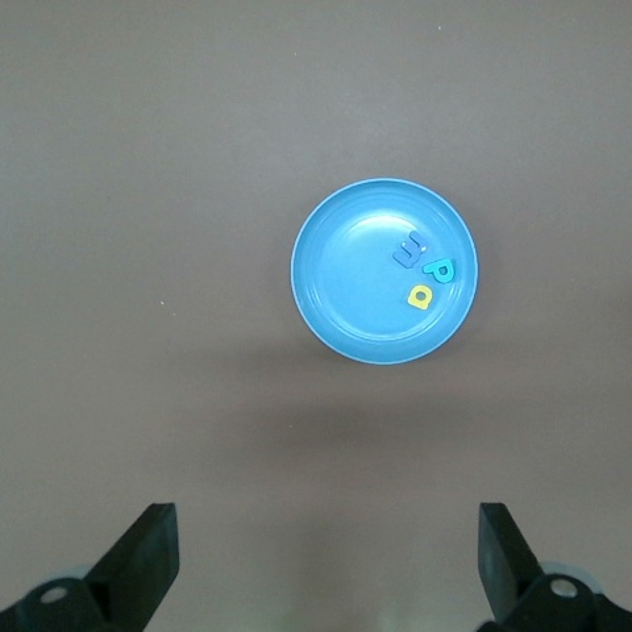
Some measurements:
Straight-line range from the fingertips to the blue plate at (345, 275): 41 centimeters.
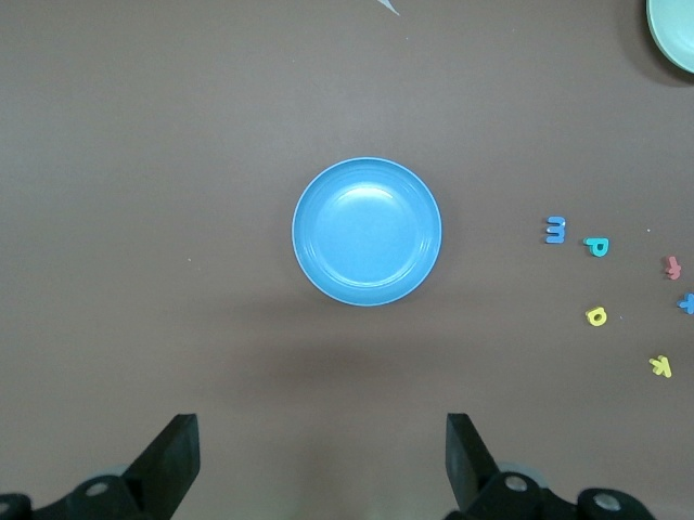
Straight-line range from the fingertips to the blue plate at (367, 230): 42 centimeters.
